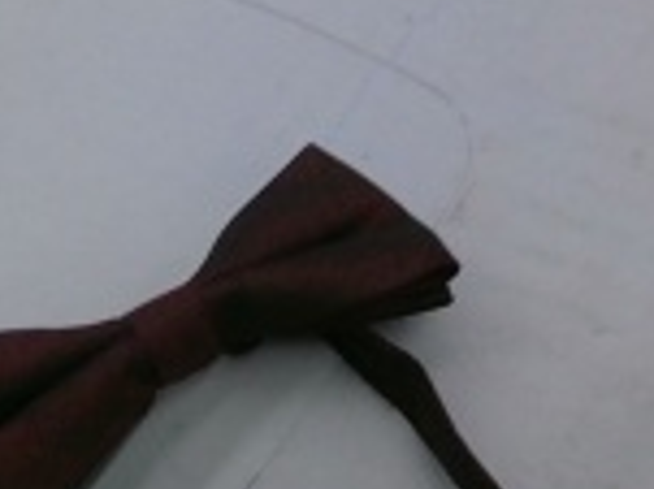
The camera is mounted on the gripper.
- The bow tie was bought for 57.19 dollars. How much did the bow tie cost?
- The bow tie cost 57.19 dollars.
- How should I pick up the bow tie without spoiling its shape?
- Lift it gently by the centre knot so the folded wings don't get crushed.
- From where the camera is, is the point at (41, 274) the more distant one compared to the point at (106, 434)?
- yep
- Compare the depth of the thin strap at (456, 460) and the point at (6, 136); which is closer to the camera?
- The thin strap at (456, 460) is nearer the lens.
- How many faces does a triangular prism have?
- Five faces.
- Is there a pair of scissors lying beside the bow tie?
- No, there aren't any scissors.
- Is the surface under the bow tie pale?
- Yes, the bow tie is lying on a pale surface.
